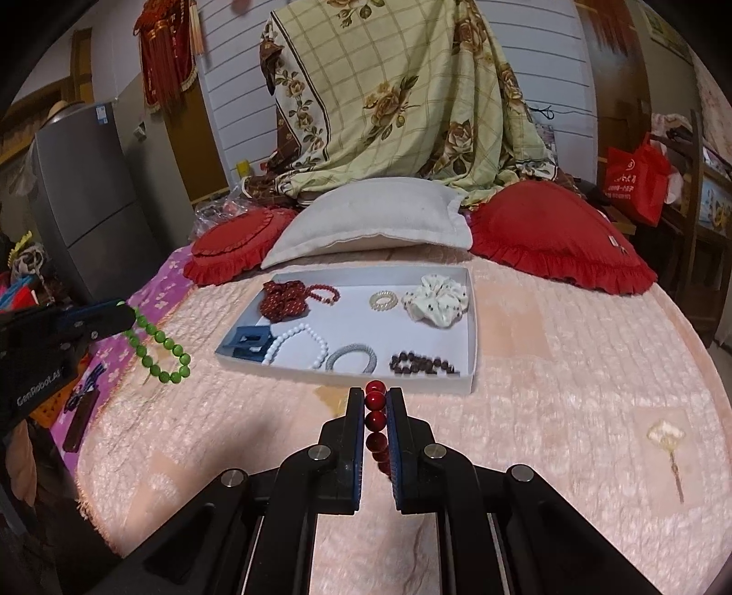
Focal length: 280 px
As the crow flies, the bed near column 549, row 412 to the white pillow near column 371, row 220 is 410 mm.
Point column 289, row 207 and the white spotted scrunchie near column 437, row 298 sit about 810 mm from each other.
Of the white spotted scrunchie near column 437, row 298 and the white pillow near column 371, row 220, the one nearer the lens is the white spotted scrunchie.
